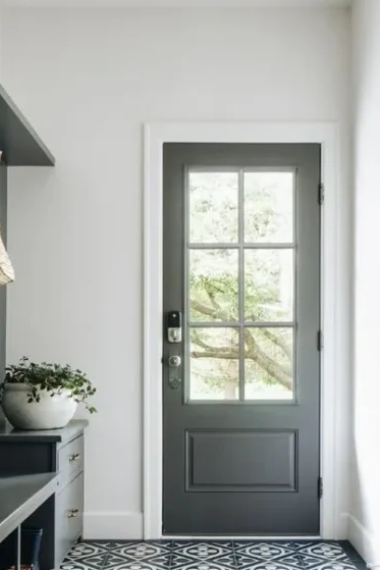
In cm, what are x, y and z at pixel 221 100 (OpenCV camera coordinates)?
(16, -93, 400)

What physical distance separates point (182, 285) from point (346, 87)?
4.28ft

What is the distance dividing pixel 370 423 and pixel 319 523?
74 centimetres

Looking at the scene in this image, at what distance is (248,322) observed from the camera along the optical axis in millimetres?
3967

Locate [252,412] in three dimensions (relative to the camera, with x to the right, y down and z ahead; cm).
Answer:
(31, 64, 393)

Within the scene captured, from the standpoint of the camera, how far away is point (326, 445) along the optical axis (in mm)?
3908

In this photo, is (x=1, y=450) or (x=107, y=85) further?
(x=107, y=85)

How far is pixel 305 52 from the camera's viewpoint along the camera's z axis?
4.02 metres

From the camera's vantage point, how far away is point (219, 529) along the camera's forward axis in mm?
3928

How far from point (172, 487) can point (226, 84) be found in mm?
2048

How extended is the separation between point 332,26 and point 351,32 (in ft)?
0.35

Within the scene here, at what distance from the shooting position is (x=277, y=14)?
13.2ft

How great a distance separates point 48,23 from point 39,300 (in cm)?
140

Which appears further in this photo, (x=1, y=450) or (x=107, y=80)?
(x=107, y=80)

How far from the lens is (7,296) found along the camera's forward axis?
155 inches

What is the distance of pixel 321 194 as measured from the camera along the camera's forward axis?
3.99 metres

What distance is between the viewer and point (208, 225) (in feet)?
13.1

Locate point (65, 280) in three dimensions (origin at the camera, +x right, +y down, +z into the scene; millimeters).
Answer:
(-620, -20, 3963)

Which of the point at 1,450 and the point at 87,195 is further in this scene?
the point at 87,195

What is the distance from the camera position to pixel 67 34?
404 cm

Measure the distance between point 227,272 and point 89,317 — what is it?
730 mm
